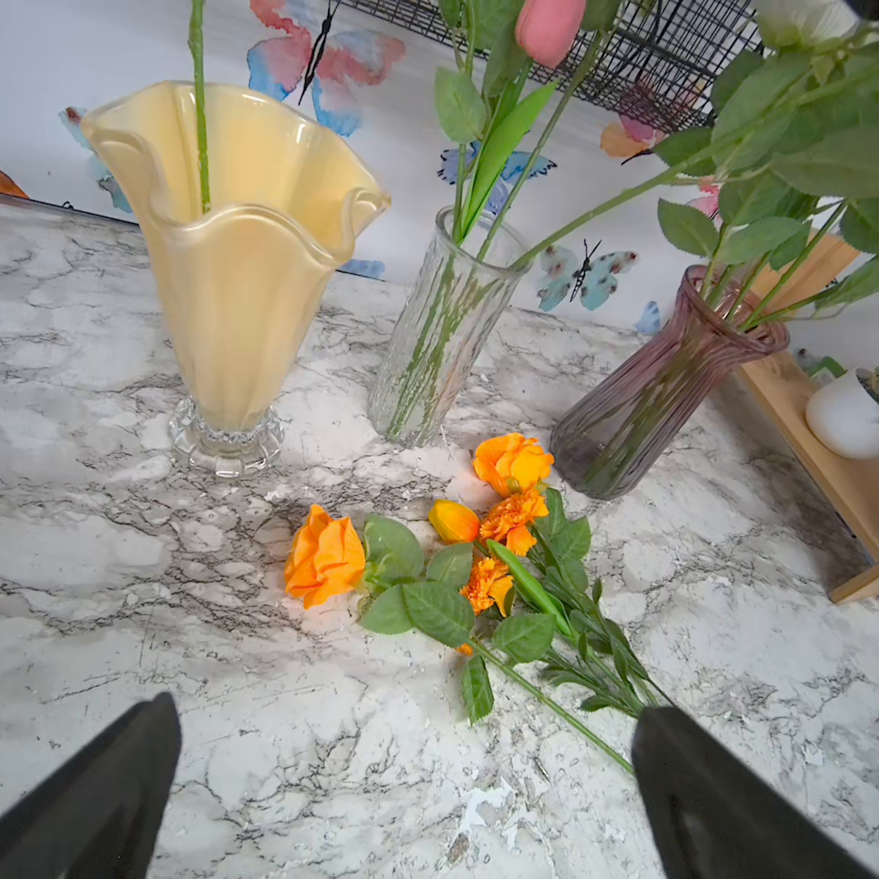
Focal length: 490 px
### To bring the pink rose near 546,44 horizontally closer to the orange rose near 327,551, is moving it rightward in the image the wrong way?
yes

### If you average the pixel positions of the pink rose near 546,44 and the orange rose near 327,551, is the result to the left or right of the orange rose near 327,551?
right

### If the gripper sweeps from the far left of the camera view to the far right, does it pass the yellow ruffled vase near 244,261 after or before passing its current position?
before

